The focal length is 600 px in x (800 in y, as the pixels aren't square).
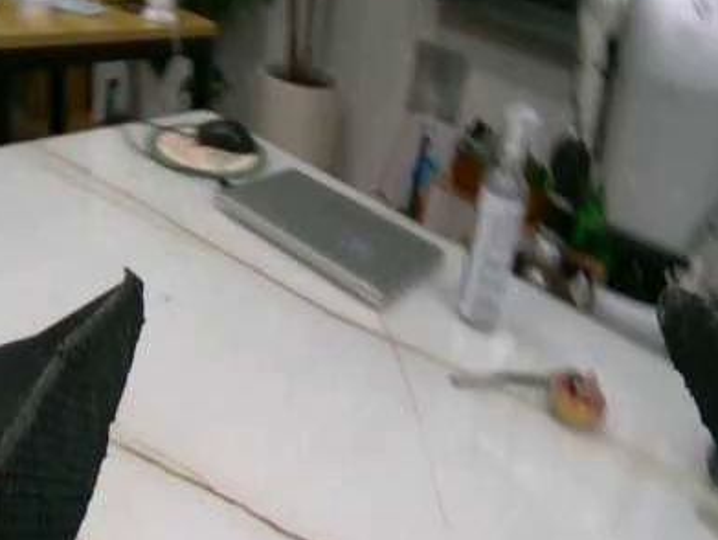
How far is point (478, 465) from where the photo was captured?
58.6 cm

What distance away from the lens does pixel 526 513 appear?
550 millimetres

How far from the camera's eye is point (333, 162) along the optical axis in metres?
3.133

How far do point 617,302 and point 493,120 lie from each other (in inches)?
68.64

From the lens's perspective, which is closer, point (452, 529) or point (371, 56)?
point (452, 529)

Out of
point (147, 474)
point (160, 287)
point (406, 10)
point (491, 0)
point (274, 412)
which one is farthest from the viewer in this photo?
point (406, 10)

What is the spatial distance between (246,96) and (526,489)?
3125mm

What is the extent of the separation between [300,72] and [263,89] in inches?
9.03

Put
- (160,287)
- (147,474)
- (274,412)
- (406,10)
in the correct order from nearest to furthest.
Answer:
(147,474) → (274,412) → (160,287) → (406,10)

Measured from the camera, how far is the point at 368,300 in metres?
0.777

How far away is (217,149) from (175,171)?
0.117 metres

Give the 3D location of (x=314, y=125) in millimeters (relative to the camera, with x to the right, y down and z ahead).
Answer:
(-206, -499, 2775)

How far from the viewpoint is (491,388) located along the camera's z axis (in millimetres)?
690

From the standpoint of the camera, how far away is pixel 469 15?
2.600m

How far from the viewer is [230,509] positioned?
1.590 ft

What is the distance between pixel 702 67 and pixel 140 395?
2.562ft

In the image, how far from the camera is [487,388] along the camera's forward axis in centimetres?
68.9

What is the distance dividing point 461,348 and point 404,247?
187mm

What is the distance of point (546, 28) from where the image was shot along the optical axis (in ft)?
7.577

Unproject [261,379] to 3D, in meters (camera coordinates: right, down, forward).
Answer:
(-0.102, 0.086, 0.620)

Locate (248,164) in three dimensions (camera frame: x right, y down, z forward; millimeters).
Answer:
(-195, -139, 1052)

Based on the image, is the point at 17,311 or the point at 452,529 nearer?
the point at 452,529

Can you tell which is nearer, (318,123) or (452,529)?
(452,529)
